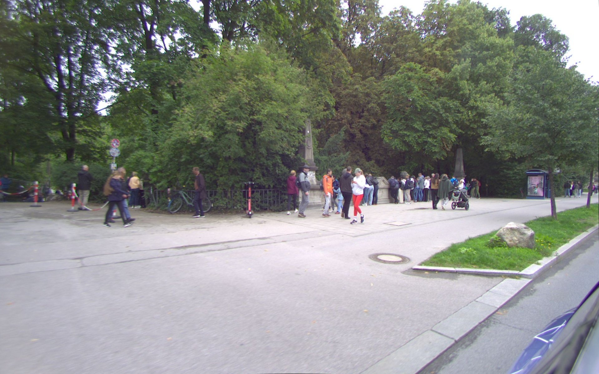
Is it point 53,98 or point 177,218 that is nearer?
point 177,218

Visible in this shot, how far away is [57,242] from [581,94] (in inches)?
646

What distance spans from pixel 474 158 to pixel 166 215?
1324 inches

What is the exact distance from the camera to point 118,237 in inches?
272

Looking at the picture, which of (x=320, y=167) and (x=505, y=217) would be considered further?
(x=320, y=167)

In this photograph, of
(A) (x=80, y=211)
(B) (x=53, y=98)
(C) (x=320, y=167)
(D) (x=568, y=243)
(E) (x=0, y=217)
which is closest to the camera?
(D) (x=568, y=243)

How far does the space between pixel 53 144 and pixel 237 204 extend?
16.5 m

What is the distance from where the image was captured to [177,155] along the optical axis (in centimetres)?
1319

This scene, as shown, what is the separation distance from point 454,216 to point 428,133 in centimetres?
1414

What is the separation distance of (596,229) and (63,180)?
2390 centimetres

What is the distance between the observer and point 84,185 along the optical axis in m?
11.9

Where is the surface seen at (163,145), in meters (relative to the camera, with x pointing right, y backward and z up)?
(-5.37, -12.57, 1.50)

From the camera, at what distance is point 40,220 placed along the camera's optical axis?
8842 mm

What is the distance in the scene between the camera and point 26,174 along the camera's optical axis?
105 ft

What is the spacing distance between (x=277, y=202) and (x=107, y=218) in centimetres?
653

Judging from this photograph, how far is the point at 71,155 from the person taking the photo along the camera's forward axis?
25.4m

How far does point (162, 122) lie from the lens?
46.7 ft

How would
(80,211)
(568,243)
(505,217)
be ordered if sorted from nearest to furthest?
(568,243), (80,211), (505,217)

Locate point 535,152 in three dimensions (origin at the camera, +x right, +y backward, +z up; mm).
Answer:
(9183, -11867, 1124)

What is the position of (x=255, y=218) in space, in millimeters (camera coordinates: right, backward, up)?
(-1336, -10440, -1129)

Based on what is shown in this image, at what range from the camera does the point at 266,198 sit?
13.2 meters

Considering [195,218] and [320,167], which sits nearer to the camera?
[195,218]

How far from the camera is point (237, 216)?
1104 cm
